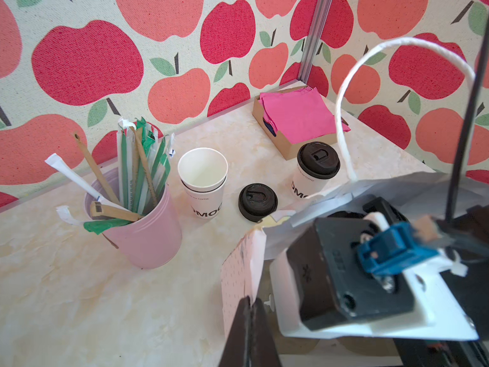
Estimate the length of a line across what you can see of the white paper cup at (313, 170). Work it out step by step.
True span ≈ 7.7 cm
Edges: (296, 167), (335, 175)
Span in pixels = √((335 − 296)² + (175 − 167)²) = 40 px
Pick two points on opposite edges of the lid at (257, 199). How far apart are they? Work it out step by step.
True span ≈ 8.6 cm
Edges: (240, 210), (273, 190)
Span in pixels = √((273 − 240)² + (210 − 190)²) = 39 px
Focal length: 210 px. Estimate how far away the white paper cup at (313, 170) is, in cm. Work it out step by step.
Depth = focal length × true span ÷ span in pixels = 210 × 7.7 ÷ 40 = 40.4 cm
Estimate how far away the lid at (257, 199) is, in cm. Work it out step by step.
Depth = focal length × true span ÷ span in pixels = 210 × 8.6 ÷ 39 = 46.3 cm
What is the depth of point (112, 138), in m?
0.528
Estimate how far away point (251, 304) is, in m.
0.086
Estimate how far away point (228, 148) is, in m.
0.591
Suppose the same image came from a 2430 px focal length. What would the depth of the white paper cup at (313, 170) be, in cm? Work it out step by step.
Depth = focal length × true span ÷ span in pixels = 2430 × 7.7 ÷ 40 = 467.8 cm
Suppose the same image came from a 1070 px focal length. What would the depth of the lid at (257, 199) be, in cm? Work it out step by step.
Depth = focal length × true span ÷ span in pixels = 1070 × 8.6 ÷ 39 = 235.9 cm
